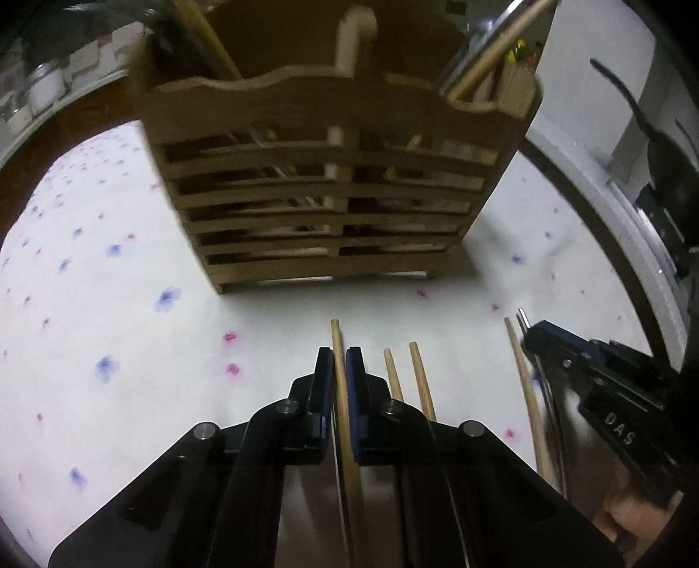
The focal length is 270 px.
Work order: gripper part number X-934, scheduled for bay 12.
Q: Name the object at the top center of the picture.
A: It is a slatted wooden holder with long utensils or sticks in it.
Q: Of the spot at pixel x=199, y=233 and the spot at pixel x=419, y=109, which has the smaller depth?
A: The spot at pixel x=419, y=109.
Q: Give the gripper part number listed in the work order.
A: X-934
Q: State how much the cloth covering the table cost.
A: I can't tell what the cloth cost from a photo.
Q: What distance separates the spot at pixel x=179, y=360 from the camera?
A: Roughly 12.1 centimeters.
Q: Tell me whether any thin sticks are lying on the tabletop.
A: Yes, there are.
Q: Pick the farther one: the wooden rack at x=323, y=192 or the flowered tablecloth at x=109, y=245.
A: The flowered tablecloth.
